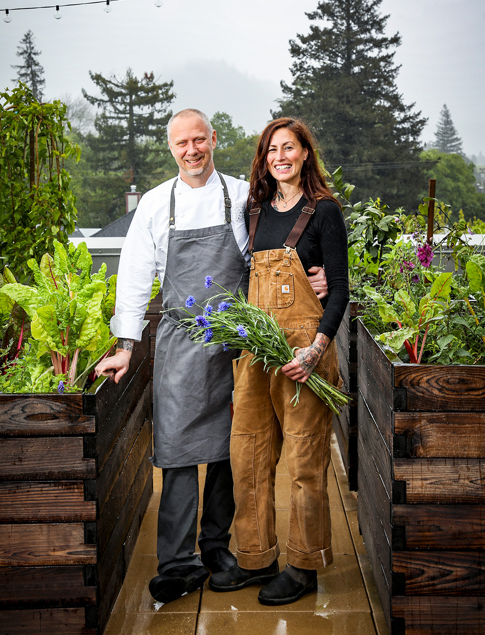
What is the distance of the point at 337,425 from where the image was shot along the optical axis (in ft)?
11.6

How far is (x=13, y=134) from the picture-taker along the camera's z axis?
2.56m

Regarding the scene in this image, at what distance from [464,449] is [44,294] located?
1270 millimetres

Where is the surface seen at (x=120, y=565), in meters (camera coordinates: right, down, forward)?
(-0.42, 0.84, 1.96)

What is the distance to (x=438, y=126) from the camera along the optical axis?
476cm

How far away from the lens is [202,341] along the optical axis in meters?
1.90

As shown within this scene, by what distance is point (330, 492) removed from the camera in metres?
2.78

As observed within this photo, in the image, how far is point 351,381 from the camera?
2.58m

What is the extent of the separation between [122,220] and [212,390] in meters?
3.14

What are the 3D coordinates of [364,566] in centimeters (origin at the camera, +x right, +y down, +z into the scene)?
(45, 91, 210)

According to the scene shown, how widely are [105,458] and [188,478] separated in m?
0.40

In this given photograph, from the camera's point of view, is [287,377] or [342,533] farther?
[342,533]

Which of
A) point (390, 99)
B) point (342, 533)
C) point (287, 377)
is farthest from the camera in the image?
point (390, 99)

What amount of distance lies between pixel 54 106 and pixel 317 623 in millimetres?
2392

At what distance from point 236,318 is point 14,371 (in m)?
0.69

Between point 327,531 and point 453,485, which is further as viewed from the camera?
point 327,531

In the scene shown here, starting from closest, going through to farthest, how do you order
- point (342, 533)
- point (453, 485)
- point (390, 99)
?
point (453, 485)
point (342, 533)
point (390, 99)

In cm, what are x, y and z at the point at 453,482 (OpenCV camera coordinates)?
(56, 44, 153)

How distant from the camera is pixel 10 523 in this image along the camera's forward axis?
5.15 feet

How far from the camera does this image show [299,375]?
5.73 ft

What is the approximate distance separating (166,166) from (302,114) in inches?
48.0

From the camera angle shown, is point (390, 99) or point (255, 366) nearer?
point (255, 366)

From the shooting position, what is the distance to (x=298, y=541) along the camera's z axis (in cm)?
187
